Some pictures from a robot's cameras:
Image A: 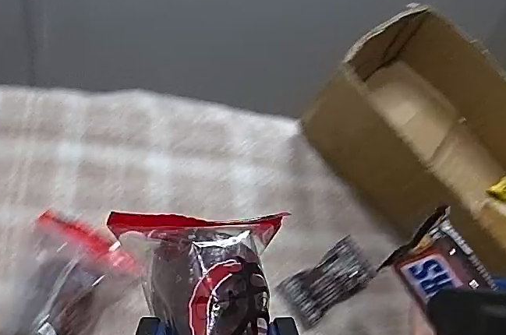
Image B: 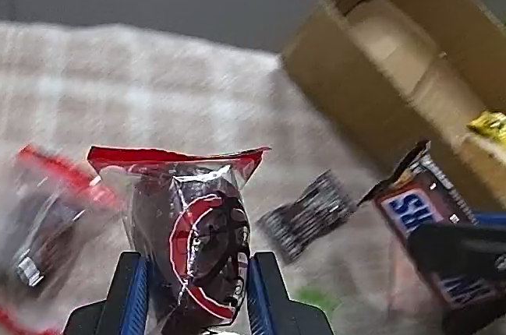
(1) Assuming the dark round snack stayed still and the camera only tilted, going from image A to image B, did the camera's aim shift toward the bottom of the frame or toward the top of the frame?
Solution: Toward the bottom of the frame
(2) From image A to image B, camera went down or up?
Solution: Down
